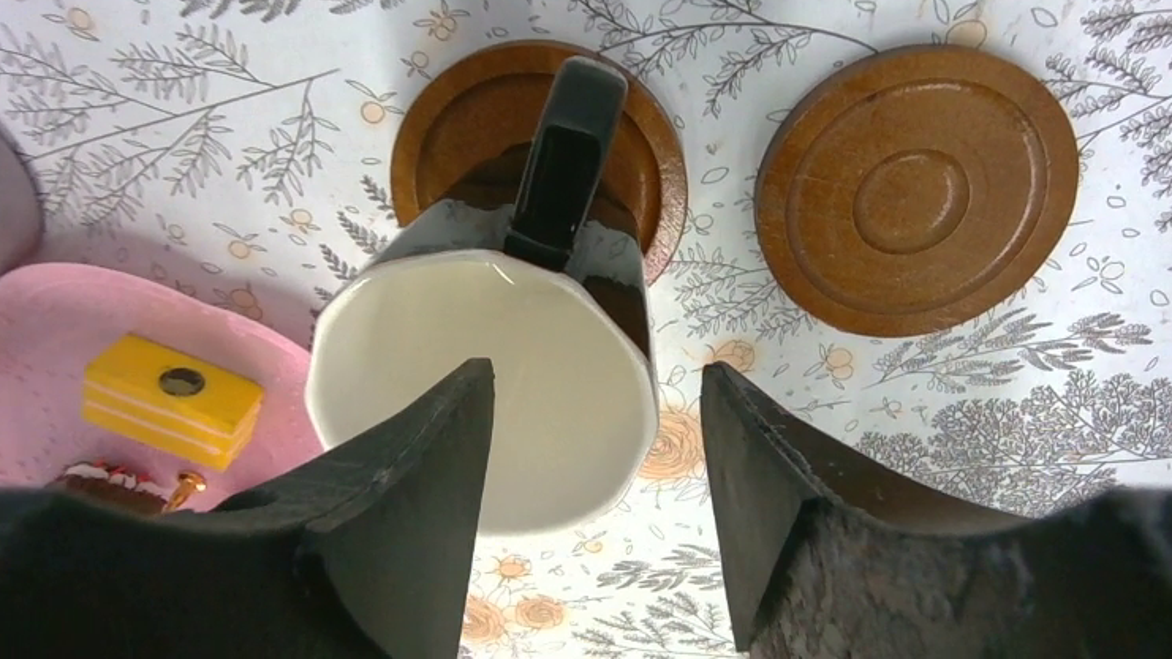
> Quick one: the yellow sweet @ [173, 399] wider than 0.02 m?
Yes
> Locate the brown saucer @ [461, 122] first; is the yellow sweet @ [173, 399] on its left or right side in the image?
left
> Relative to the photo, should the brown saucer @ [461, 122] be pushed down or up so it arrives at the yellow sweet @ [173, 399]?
down
